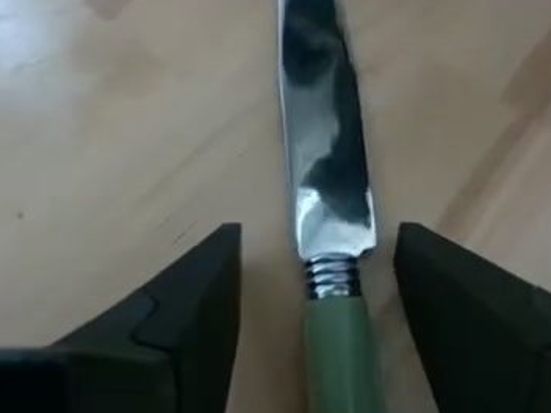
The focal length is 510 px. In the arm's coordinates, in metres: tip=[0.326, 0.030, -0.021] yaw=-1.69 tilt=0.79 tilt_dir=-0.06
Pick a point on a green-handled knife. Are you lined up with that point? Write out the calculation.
Green-handled knife: at (323, 152)
Where the gripper would land if it went straight down: (323, 245)
Offset right in the image ≈ 0.001 m
Offset up in the image ≈ 0.017 m
Image right, in the arm's axes = (cos(yaw), sin(yaw)) = (cos(-1.69), sin(-1.69)) = (-0.119, -0.993)
Image up, in the arm's axes = (-sin(yaw), cos(yaw)) = (0.993, -0.119)
Move = offset right × image right + offset up × image up = 0.001 × (-0.119, -0.993) + 0.017 × (0.993, -0.119) = (0.017, -0.003) m
New position = tip + move = (0.326, 0.030) + (0.017, -0.003) = (0.343, 0.027) m
Distance to move = √(0.017² + (-0.003)²) = 0.017 m
Lined up (within 0.02 m)? 0.017 < 0.02, so yes
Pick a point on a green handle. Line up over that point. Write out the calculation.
Green handle: at (338, 355)
Where the gripper would land if it went straight down: (323, 245)
Offset right in the image ≈ 0.002 m
Offset up in the image ≈ -0.023 m
Image right, in the arm's axes = (cos(yaw), sin(yaw)) = (cos(-1.69), sin(-1.69)) = (-0.119, -0.993)
Image up, in the arm's axes = (-sin(yaw), cos(yaw)) = (0.993, -0.119)
Move = offset right × image right + offset up × image up = 0.002 × (-0.119, -0.993) + (-0.023) × (0.993, -0.119) = (-0.023, 0.001) m
New position = tip + move = (0.326, 0.030) + (-0.023, 0.001) = (0.303, 0.031) m
Distance to move = √((-0.023)² + 0.001²) = 0.023 m
Lined up already (within 0.02 m)? 0.023 ≥ 0.02, so no
